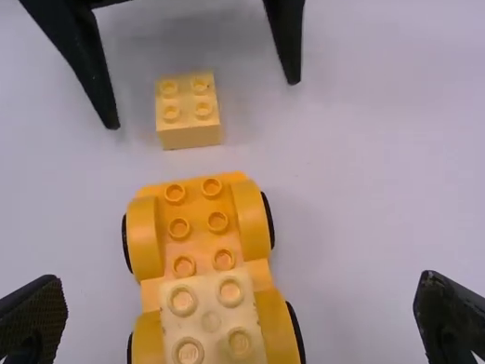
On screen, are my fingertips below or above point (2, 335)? The fingertips appear above point (2, 335) in the photo.
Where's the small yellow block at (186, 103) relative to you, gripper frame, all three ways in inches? 1.1 inches to the left, 0.6 inches up and 4.5 inches forward, relative to the hand.
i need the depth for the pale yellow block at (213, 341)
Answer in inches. Its depth is about 4.6 inches.
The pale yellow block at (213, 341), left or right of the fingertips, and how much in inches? Approximately 0.3 inches to the left.
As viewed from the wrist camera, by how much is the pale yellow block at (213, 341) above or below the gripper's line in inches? You need 1.2 inches down.
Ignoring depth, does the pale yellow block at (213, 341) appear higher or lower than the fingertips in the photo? In the photo, the pale yellow block at (213, 341) appears lower than the fingertips.
